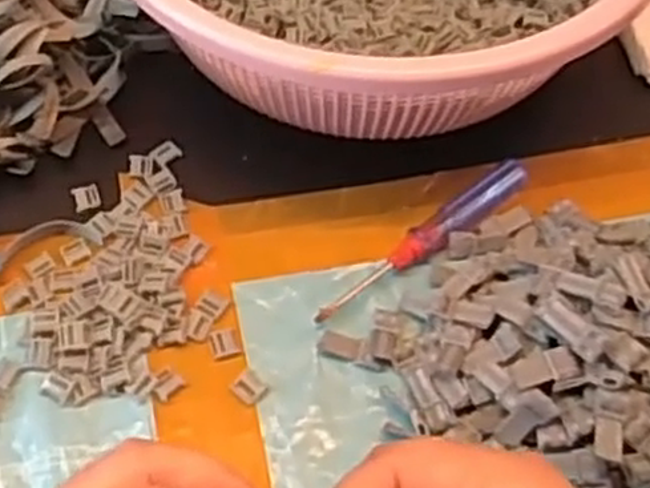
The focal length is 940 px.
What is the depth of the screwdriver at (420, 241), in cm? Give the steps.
Opposite edges: (316, 323), (524, 166)
Real size parallel to the image plane ≈ 11.7 cm
Apparent size = √((524 − 316)² + (323 − 166)²) = 261 px
Distance = focal length × real size ÷ apparent size = 940 × 11.7 ÷ 261 = 42.1 cm
